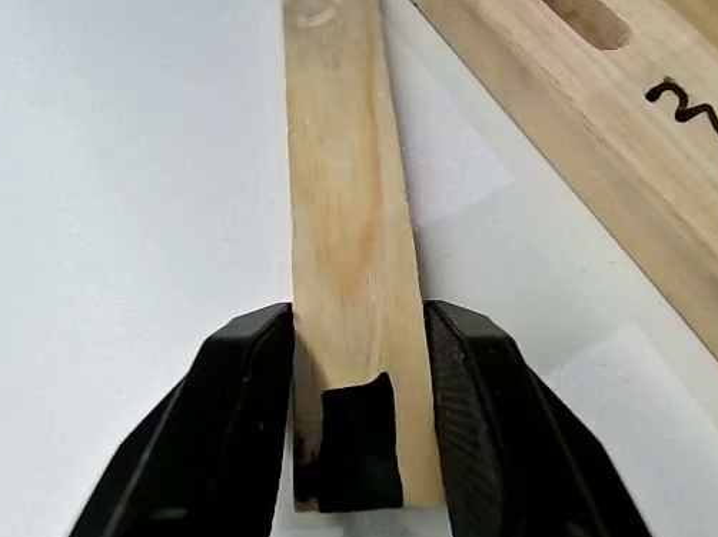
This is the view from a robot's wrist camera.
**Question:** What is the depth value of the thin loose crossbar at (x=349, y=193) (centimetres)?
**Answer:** Approx. 10.3 cm.

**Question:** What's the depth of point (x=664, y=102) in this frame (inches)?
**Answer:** Approx. 4.1 in.

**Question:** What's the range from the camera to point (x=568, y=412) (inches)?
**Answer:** Approx. 2.4 in.

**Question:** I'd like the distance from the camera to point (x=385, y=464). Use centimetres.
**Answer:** Approx. 8.1 cm.

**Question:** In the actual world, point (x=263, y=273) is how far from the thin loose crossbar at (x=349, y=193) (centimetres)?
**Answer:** Approx. 3.2 cm.

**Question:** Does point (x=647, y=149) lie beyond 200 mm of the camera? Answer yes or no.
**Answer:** No.

